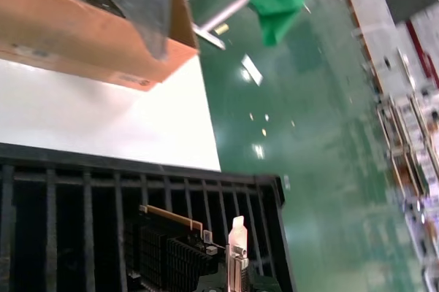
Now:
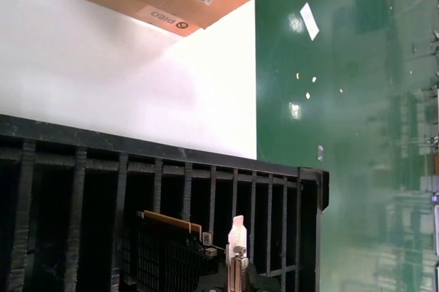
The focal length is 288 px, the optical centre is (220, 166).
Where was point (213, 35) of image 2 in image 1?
[170, 88]
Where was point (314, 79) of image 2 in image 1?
[267, 117]
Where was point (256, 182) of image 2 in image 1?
[222, 191]
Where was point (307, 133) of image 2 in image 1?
[271, 166]
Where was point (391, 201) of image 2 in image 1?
[365, 219]
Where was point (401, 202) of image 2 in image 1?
[374, 218]
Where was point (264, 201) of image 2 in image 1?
[232, 206]
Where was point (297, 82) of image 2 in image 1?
[252, 122]
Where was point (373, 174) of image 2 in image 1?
[341, 195]
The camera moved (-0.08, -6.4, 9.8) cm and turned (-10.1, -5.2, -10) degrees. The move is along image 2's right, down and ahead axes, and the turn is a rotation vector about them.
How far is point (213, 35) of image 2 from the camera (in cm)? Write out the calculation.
Match in image 1: (170, 88)
Lens distortion: small
Without the rotation = (170, 88) rotated by (10.1, 5.2, 10) degrees = (214, 26)
Shift in y = 26 - 35 = -9 px, too small to triangulate
Depth ≈ 53.8 cm
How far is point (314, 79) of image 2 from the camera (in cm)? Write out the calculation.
Match in image 1: (267, 117)
Lens distortion: small
Without the rotation = (267, 117) rotated by (10.1, 5.2, 10) degrees = (310, 73)
Shift in y = 73 - 79 = -6 px, too small to triangulate
Depth ≈ 233.3 cm
